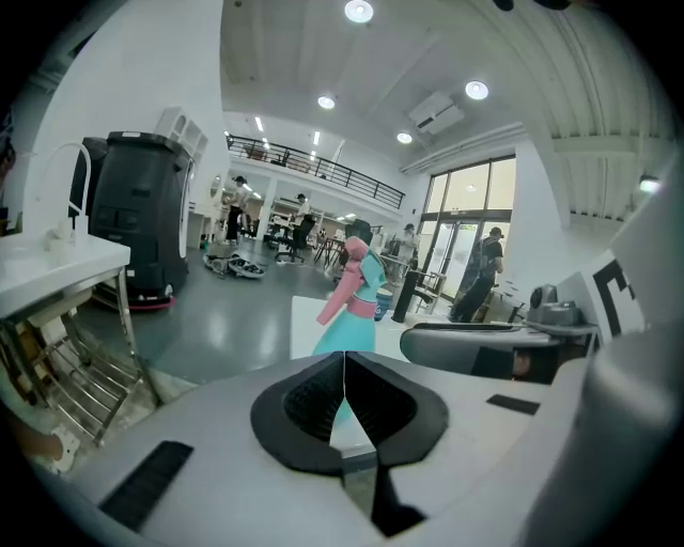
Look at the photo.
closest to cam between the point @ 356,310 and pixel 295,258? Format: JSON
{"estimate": "point @ 356,310"}

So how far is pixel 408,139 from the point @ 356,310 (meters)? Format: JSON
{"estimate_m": 6.22}

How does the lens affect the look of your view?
Strong fisheye distortion with dark corners.

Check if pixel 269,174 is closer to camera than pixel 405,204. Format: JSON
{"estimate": true}

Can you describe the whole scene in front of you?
You are looking into a bright, high-ceilinged indoor space with a grey floor, white walls and a railed upper level. A turquoise and pink object stands just beyond your dark gripper fingers, with a white sink and a large dark machine to the left. Several people are in the background, including one near tall glass doors on the right.

